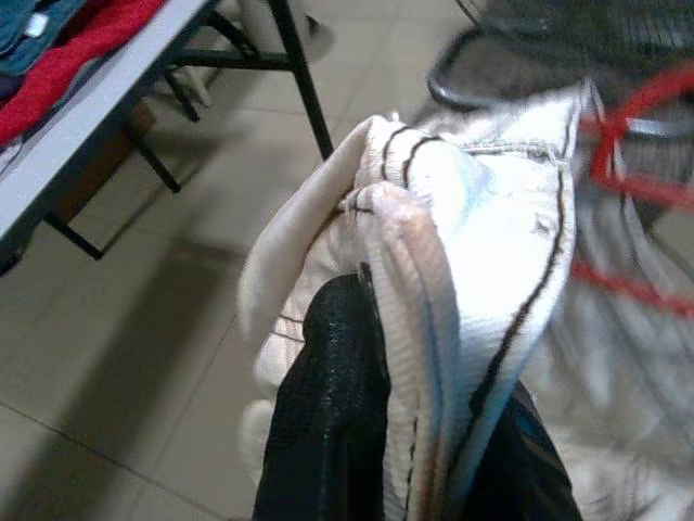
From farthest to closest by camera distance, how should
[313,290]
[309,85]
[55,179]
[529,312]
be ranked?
[309,85] → [55,179] → [313,290] → [529,312]

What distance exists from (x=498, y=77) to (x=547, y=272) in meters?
0.76

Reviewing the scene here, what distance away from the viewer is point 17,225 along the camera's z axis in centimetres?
35.5

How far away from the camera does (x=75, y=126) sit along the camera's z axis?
401mm

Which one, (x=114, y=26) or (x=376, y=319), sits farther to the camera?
(x=114, y=26)

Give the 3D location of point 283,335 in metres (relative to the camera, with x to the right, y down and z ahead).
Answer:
(-0.018, 0.019, 0.120)

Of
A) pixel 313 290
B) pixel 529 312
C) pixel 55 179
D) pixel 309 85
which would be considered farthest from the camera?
pixel 309 85

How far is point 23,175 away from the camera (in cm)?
37.8

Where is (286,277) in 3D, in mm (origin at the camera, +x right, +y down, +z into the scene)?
(-17, 3, 120)

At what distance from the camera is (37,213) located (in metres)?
0.37

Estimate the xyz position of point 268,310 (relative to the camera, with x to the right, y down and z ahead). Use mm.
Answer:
(-23, 13, 125)

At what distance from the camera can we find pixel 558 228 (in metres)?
0.07

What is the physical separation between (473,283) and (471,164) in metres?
0.03

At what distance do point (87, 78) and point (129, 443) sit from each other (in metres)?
0.79

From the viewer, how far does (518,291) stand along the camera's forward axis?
0.208 ft

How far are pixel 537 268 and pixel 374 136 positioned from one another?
0.04m

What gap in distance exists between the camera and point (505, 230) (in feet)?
0.24

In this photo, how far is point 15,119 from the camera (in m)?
0.39

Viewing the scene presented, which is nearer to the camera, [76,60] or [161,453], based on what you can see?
[76,60]

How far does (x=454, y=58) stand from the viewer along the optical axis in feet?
2.52

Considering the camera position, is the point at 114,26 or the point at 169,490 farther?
the point at 169,490

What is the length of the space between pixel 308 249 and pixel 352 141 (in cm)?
3.2

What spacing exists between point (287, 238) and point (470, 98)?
0.68 meters
